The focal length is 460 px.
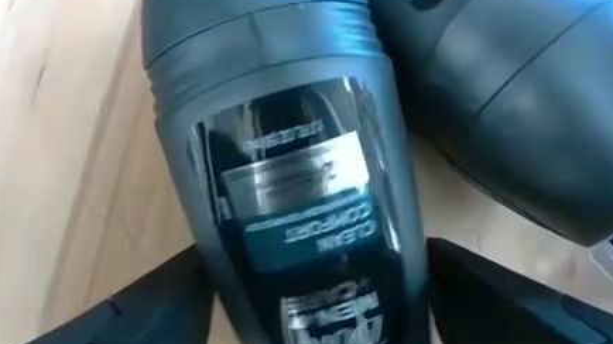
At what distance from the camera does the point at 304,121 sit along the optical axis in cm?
7.8

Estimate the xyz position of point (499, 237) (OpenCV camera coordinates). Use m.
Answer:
(0.045, 0.015, 0.109)

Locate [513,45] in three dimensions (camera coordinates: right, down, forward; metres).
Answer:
(0.034, -0.021, 0.077)

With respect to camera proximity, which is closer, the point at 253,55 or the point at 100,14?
the point at 253,55

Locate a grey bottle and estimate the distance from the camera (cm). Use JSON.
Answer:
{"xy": [288, 203], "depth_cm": 8.0}

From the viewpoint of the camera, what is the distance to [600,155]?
0.245ft

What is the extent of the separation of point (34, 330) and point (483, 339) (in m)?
0.09

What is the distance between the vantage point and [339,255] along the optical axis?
0.269 ft

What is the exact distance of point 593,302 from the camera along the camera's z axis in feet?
0.35

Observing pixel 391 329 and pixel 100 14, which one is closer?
pixel 391 329

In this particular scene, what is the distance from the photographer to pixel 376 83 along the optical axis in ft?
0.27

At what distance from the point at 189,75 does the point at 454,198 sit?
67 millimetres

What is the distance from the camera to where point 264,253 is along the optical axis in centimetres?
8.1

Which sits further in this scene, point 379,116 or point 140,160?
point 140,160

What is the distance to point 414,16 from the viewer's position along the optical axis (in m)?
0.09

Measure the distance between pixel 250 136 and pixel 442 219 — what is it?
5.5cm

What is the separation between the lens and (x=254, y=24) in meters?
0.08
